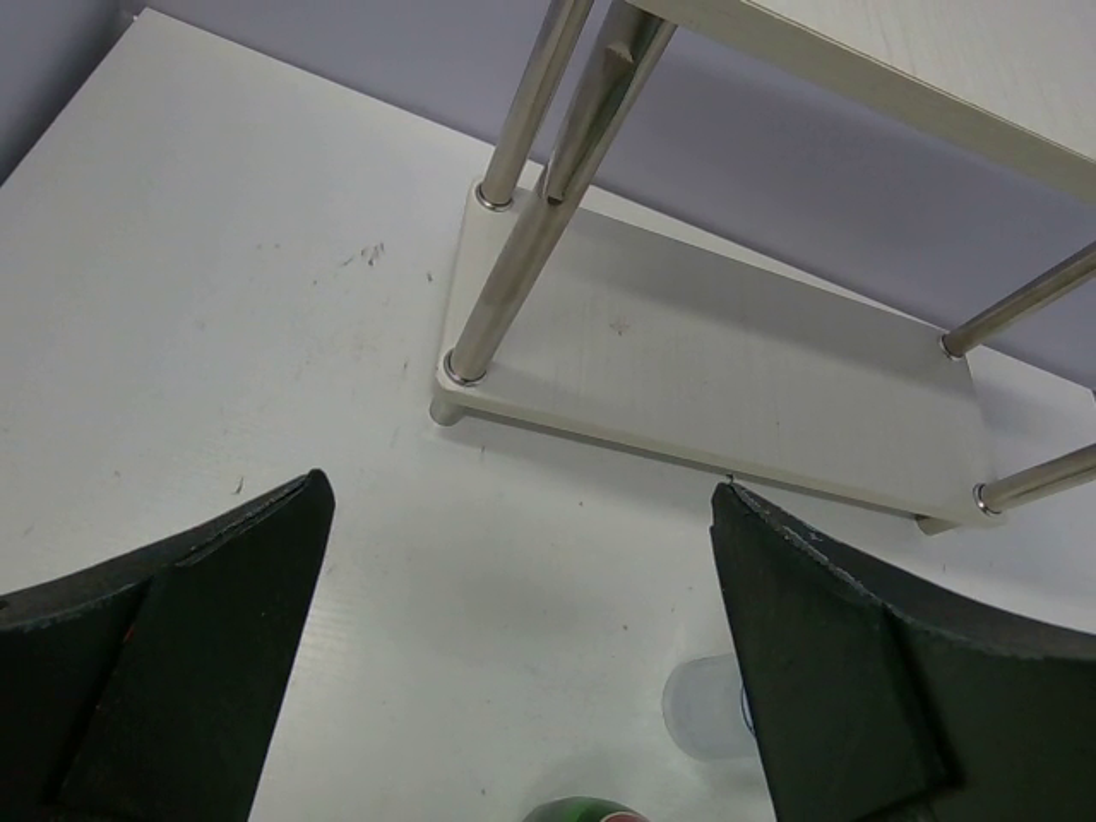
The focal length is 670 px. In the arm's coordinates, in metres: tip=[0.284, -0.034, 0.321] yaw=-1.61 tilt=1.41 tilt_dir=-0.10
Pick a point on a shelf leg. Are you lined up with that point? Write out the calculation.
Shelf leg: at (634, 38)
Spot straight below the gripper: (353, 678)
Offset right in the image: about 0.032 m
Offset up in the image: about 0.174 m
Image right, in the arm's axes = (cos(yaw), sin(yaw)) = (cos(-1.61), sin(-1.61)) = (-0.039, -0.999)
Image up, in the arm's axes = (-sin(yaw), cos(yaw)) = (0.999, -0.039)
Move = offset right * image right + offset up * image up = 0.032 * (-0.039, -0.999) + 0.174 * (0.999, -0.039) = (0.173, -0.039) m
Goal = tip + move = (0.284, -0.034) + (0.173, -0.039) = (0.457, -0.073) m
Length of the move = sqrt(0.173^2 + (-0.039)^2) = 0.177 m
Lined up (within 0.02 m)? 0.177 >= 0.02, so no
